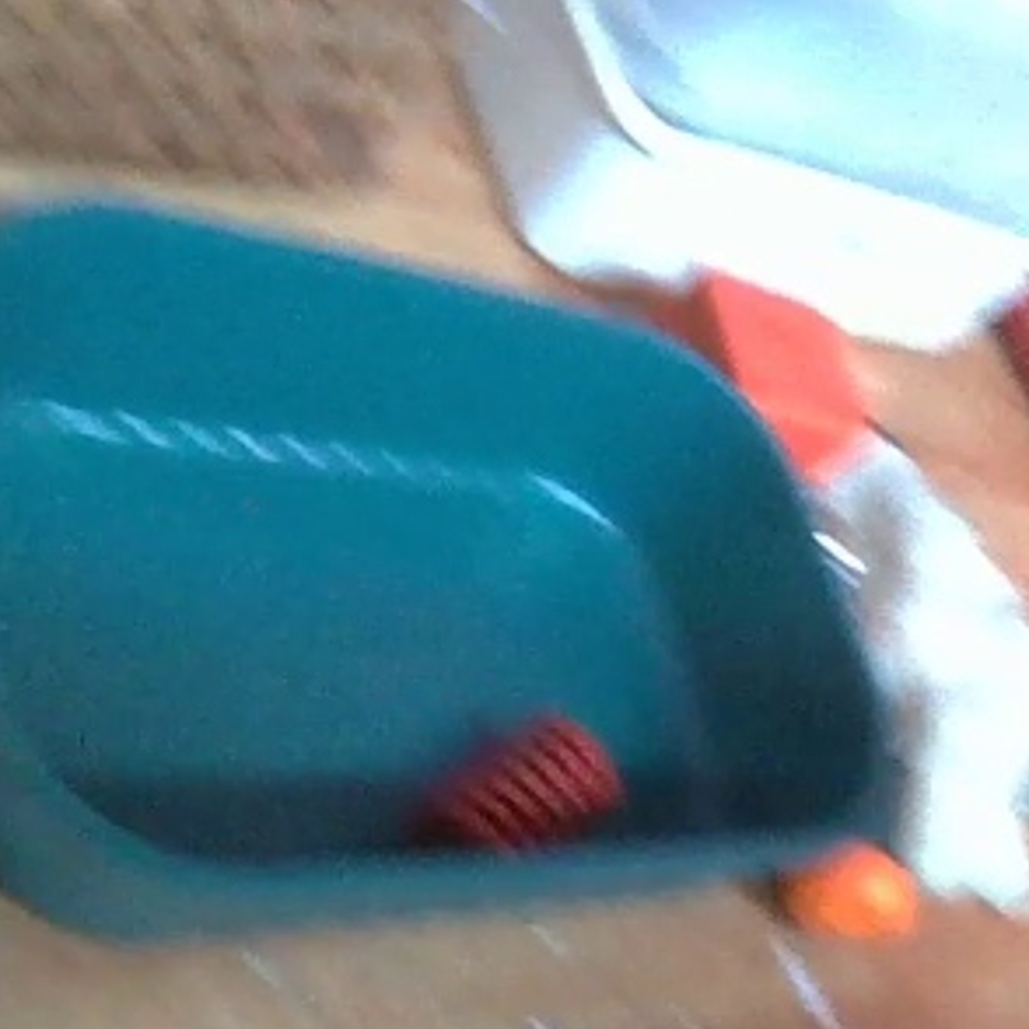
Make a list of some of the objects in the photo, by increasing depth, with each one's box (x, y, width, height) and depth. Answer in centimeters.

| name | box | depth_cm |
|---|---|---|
| orange ball | [784, 844, 133, 98] | 38.6 |
| red plastic block | [654, 273, 218, 210] | 44.5 |

